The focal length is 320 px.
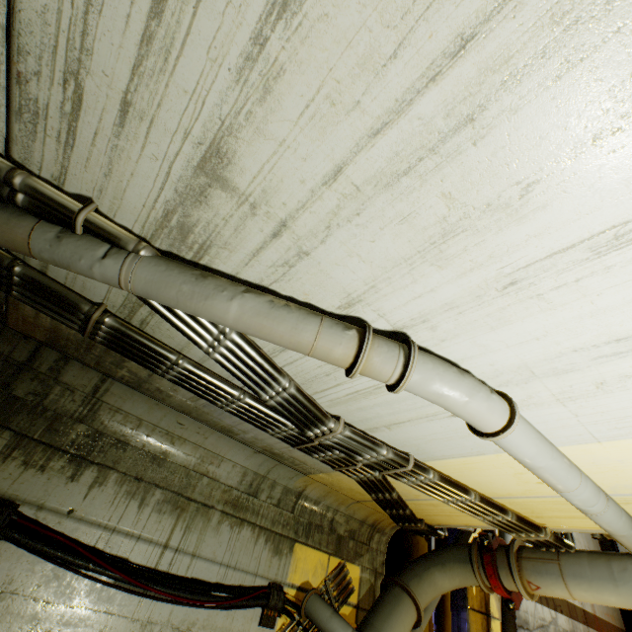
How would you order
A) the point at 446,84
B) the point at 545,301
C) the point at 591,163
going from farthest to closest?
1. the point at 545,301
2. the point at 591,163
3. the point at 446,84

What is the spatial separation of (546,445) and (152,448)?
12.5 feet

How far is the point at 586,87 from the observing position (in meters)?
0.91

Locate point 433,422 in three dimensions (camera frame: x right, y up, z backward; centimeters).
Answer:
(94, -85, -253)

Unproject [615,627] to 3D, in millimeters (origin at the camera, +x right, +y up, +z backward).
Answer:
(9247, -9613, -9750)

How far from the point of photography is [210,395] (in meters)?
2.82

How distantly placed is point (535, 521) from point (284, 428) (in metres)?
3.25

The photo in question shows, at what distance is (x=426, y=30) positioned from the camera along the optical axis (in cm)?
90

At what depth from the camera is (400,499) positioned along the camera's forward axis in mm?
3932

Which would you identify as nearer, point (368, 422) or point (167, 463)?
point (368, 422)

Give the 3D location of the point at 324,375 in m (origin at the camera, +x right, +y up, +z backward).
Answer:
(0.06, -0.45, -2.37)

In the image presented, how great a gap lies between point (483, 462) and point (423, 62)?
3075 mm

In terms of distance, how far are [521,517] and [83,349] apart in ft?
15.9

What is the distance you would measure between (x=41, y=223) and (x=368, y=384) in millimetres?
2140

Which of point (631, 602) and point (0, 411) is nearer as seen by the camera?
point (0, 411)

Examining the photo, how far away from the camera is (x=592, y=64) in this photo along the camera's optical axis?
877mm

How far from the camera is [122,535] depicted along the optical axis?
10.5ft

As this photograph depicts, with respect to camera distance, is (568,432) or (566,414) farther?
(568,432)

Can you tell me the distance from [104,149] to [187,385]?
1962 mm

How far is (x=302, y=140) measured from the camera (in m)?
1.19

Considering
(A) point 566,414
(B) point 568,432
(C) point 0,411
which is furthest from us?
(C) point 0,411

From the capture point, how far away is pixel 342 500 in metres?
4.77

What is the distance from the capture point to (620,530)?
2.61m
